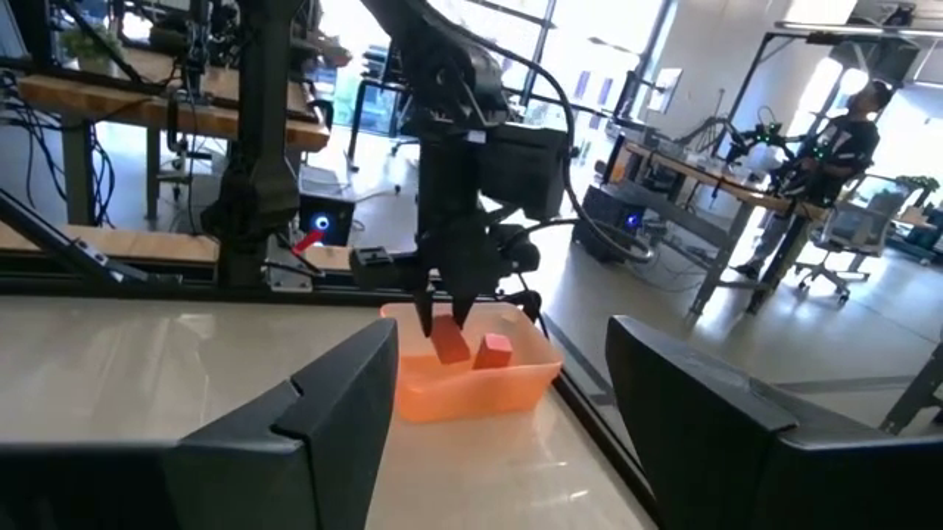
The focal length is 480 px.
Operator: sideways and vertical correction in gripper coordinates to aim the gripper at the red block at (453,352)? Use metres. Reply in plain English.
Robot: Aligning the claw with the red block at (453,352) in the tool frame takes 0.028 metres left and 0.215 metres down.
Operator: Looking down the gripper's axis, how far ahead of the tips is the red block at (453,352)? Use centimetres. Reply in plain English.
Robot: In the pointing direction, the distance still to close between the jaws and the red block at (453,352) is 34.5 centimetres.
